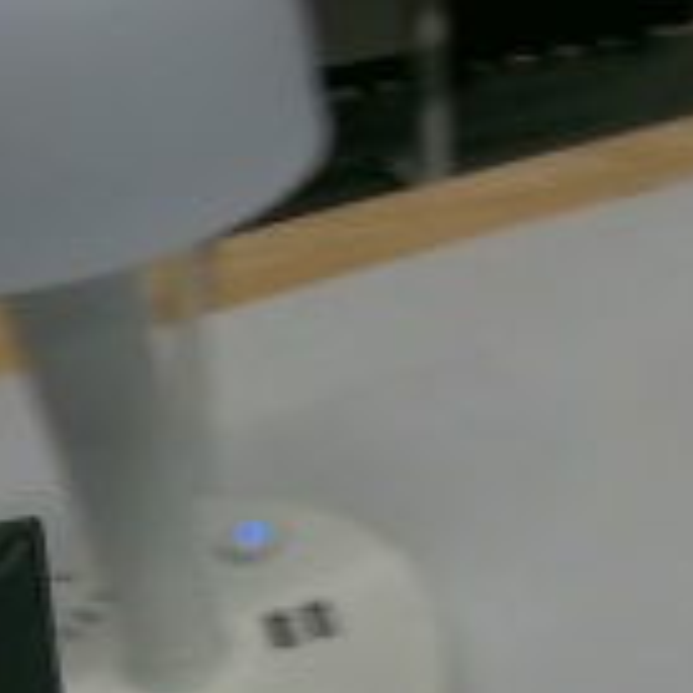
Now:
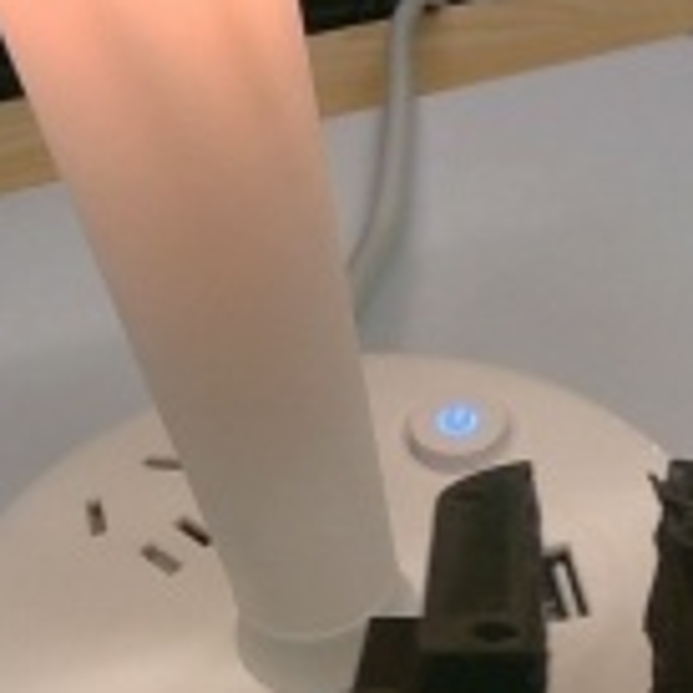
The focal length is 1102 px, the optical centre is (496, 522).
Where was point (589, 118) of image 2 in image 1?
[335, 323]
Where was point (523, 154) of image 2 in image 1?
[288, 351]
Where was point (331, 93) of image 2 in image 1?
[139, 312]
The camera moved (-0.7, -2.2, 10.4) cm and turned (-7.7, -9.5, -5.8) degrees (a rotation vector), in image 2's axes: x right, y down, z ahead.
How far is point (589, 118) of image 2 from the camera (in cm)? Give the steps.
In image 1: (335, 323)
Lens distortion: small
Without the rotation = (335, 323) rotated by (7.7, 9.5, 5.8) degrees = (546, 161)
Shift in x = 546 − 589 = -43 px
Pixels from centre = 546 − 496 = 50 px
Depth = (focal length × move right − pixels from centre × move ahead) ÷ shift = (1102 × (-0.7) − 50 × 10.4) ÷ (-43) = (-771.4 − 520) ÷ (-43) = -1291.4 ÷ (-43) = 30.0 cm
